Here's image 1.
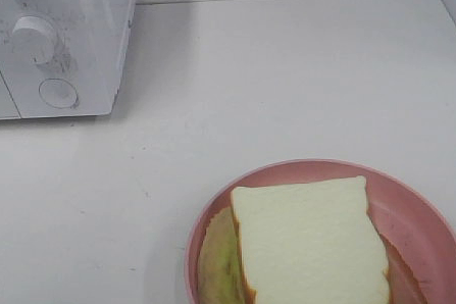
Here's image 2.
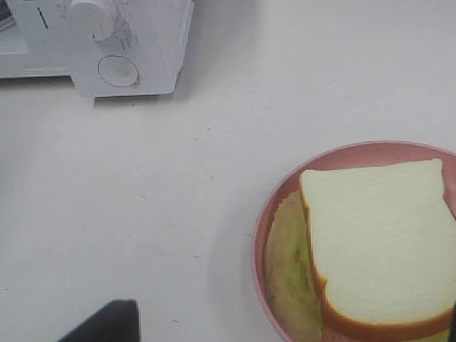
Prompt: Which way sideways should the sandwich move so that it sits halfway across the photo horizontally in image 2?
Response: left

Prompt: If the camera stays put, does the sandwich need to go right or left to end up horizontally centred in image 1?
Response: left

